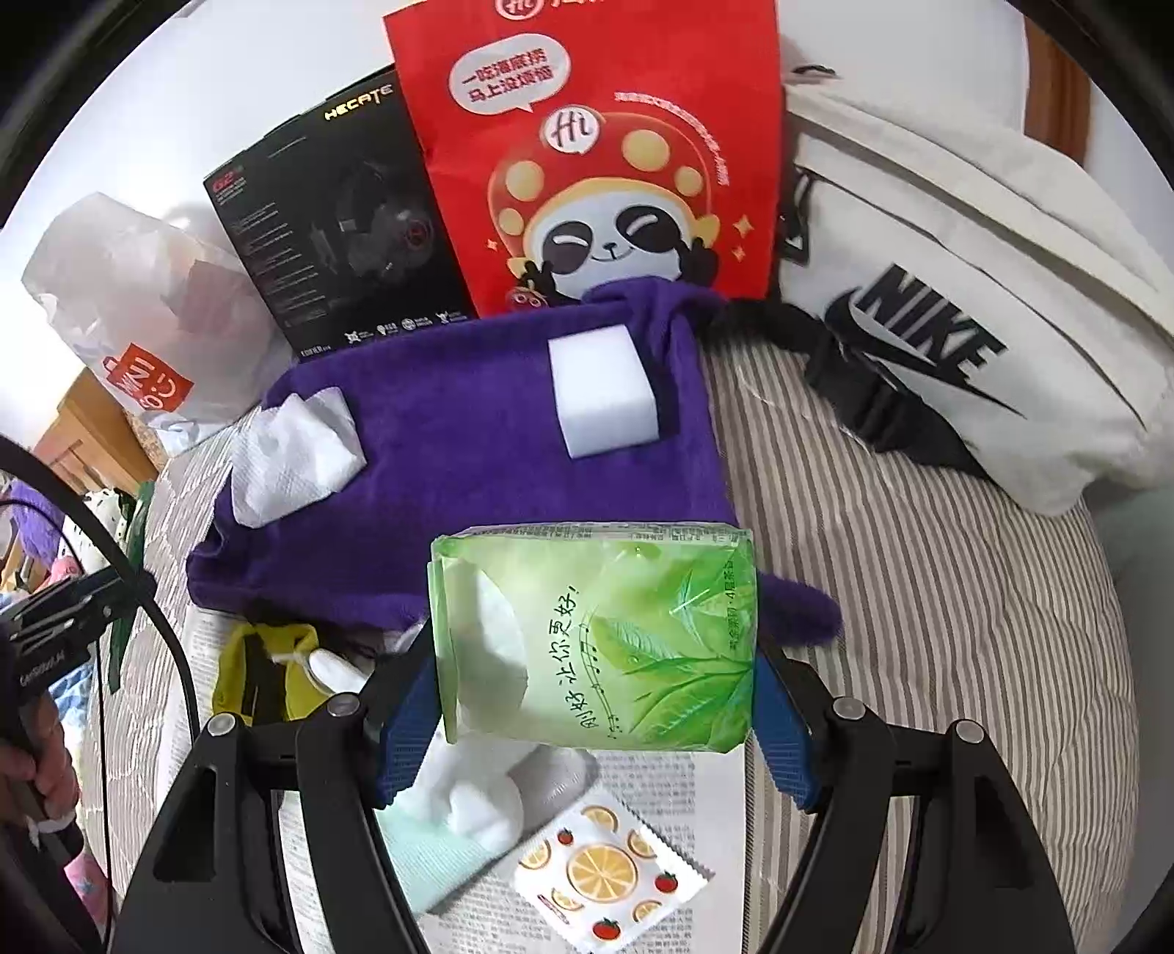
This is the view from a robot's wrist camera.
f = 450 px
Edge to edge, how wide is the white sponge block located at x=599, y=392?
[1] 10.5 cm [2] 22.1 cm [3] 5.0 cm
[3] 5.0 cm

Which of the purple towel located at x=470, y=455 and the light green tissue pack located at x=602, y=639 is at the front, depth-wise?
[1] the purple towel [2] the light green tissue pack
[2] the light green tissue pack

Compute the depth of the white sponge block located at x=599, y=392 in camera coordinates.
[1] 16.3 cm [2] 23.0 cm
[2] 23.0 cm

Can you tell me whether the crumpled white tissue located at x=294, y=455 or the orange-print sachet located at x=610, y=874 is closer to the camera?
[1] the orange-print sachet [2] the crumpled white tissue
[1] the orange-print sachet

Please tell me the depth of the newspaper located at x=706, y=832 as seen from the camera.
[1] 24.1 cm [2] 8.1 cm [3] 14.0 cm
[3] 14.0 cm

